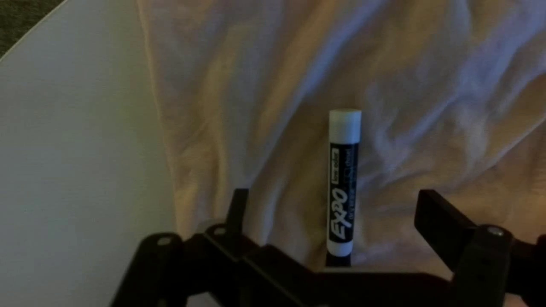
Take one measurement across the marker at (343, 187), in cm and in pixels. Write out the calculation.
True size ~ 1.7 cm
Opposite edges: (328, 187), (356, 188)
Size in the image = sqrt((356 - 328)**2 + (188 - 187)**2) = 28 px
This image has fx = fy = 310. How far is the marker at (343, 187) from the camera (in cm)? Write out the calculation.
Depth = focal length * true size / size in the image = 310 * 1.7 / 28 = 18.8 cm
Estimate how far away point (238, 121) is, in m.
0.204
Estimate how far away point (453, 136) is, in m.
0.190
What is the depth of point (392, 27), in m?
0.180
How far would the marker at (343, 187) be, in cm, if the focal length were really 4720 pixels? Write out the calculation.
Depth = focal length * true size / size in the image = 4720 * 1.7 / 28 = 286.6 cm
